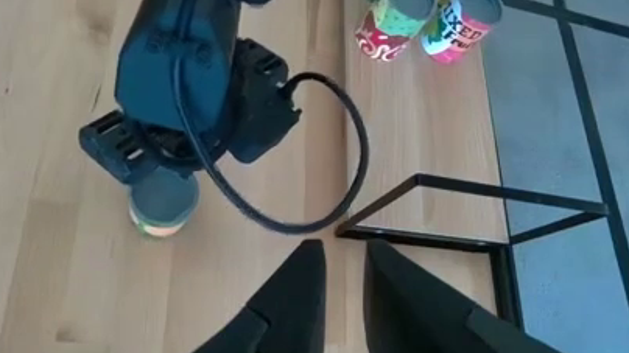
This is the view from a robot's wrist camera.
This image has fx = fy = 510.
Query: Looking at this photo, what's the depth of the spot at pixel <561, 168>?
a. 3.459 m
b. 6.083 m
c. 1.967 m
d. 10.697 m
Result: c.
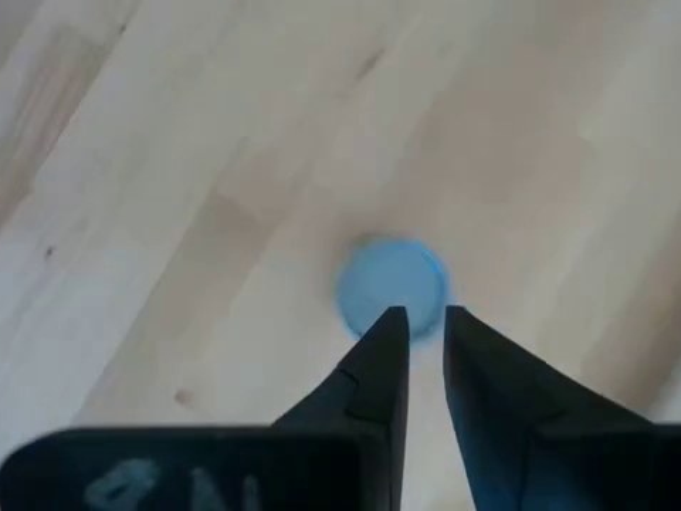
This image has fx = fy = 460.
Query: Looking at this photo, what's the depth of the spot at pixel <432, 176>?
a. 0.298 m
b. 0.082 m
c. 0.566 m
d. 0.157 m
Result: a.
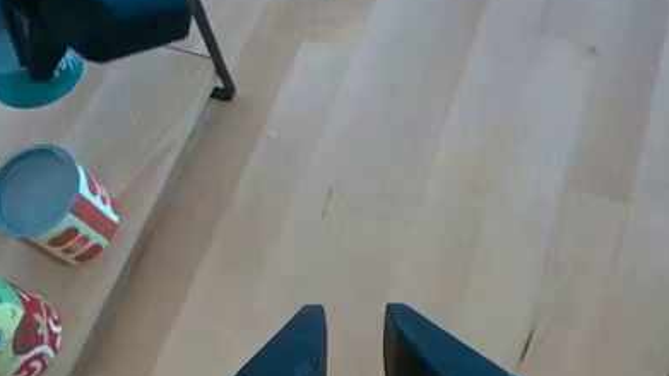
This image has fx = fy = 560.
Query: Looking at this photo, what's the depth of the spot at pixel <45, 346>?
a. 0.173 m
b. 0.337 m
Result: b.
